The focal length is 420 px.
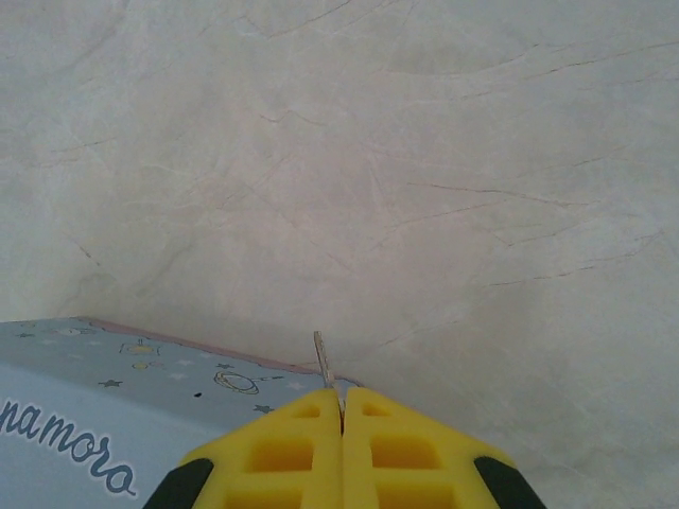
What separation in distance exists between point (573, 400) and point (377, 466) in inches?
3.75

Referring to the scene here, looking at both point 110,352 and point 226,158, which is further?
point 226,158

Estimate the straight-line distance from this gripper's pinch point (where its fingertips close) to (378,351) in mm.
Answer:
69

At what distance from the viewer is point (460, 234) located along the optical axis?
152 millimetres

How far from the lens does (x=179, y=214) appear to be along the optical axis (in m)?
0.20

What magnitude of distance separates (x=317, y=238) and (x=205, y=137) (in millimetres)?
76

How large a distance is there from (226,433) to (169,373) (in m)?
0.04

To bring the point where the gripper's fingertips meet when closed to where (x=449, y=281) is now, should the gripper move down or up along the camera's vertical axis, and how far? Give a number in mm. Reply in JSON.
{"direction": "up", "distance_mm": 26}

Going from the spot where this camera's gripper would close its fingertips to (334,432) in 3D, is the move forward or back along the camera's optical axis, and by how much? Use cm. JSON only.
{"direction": "back", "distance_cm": 2.1}

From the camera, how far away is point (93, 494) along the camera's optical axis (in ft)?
0.32

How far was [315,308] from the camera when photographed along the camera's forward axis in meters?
0.17

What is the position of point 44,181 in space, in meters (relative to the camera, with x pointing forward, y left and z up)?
(0.232, 0.164, 0.042)

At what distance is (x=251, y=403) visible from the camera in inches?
4.57

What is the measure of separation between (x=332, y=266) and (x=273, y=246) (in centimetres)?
2.9

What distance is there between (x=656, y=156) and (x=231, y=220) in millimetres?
160

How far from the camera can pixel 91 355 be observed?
13.2 centimetres

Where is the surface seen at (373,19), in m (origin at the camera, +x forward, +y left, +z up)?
(0.170, -0.016, 0.097)

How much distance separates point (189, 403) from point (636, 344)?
13.6cm

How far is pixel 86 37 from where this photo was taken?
9.00 inches

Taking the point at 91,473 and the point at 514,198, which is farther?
the point at 514,198

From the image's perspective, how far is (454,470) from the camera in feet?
0.20

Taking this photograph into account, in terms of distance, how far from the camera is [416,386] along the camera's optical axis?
154 mm

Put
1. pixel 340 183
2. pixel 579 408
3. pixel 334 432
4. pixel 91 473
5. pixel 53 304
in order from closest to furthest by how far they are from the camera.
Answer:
pixel 334 432, pixel 91 473, pixel 579 408, pixel 340 183, pixel 53 304

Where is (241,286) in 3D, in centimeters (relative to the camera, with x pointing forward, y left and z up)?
(18.3, 4.1, -1.4)

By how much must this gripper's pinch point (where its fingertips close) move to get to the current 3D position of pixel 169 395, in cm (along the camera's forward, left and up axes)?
(1.9, 4.6, -0.2)

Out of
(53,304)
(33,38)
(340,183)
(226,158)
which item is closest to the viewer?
(340,183)
